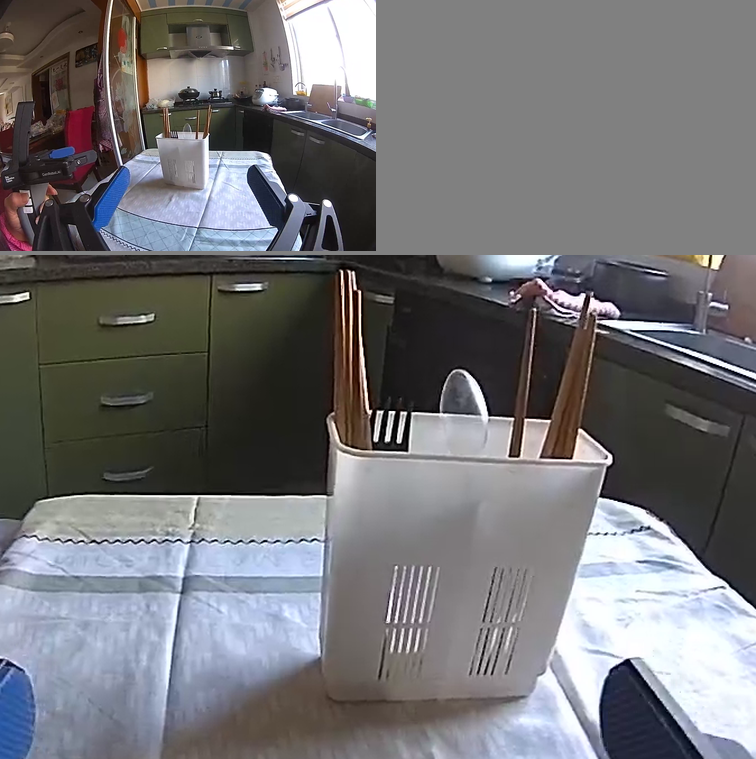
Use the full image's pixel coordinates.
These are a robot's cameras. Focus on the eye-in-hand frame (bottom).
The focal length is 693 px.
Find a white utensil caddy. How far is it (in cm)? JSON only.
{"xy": [457, 573], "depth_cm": 34.9}
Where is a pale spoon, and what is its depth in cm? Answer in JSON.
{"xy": [462, 399], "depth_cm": 37.7}
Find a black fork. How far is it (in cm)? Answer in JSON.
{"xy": [389, 427], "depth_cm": 37.6}
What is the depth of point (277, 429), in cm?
206.1
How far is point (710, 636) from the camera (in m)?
0.453
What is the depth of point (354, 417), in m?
0.365
